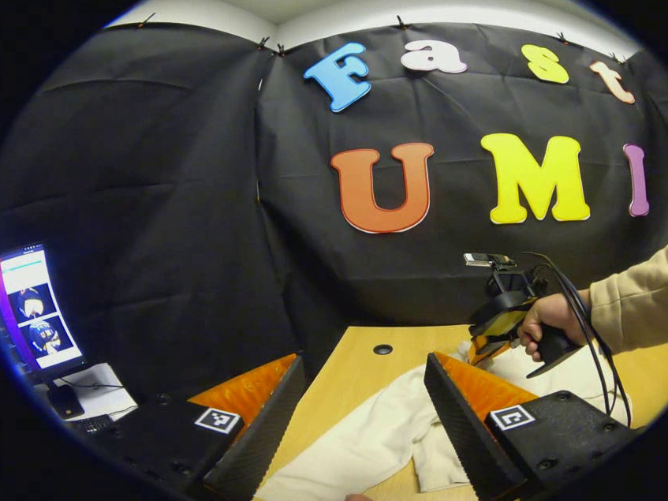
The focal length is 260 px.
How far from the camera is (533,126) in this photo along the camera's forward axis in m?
0.476

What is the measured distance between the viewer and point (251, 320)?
765 mm

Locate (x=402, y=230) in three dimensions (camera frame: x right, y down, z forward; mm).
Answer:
(192, -64, 689)

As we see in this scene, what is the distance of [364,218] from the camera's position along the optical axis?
72.3 centimetres

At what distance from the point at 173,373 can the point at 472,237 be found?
986 millimetres

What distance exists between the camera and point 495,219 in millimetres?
575

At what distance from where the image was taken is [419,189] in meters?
0.655

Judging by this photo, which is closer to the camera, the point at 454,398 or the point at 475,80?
the point at 454,398

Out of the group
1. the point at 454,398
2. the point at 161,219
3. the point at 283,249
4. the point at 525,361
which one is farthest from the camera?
the point at 283,249

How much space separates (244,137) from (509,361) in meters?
1.033

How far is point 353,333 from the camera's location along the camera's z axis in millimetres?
743

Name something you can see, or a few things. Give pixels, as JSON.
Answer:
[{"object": "monitor", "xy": [31, 311]}]

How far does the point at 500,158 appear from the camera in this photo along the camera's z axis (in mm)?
538

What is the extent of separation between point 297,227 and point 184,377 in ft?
2.162

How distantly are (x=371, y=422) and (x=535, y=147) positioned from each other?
856mm

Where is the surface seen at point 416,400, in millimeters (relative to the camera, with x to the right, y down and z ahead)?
(141, 313, 368)

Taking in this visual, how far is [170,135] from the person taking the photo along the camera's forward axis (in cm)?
52.5
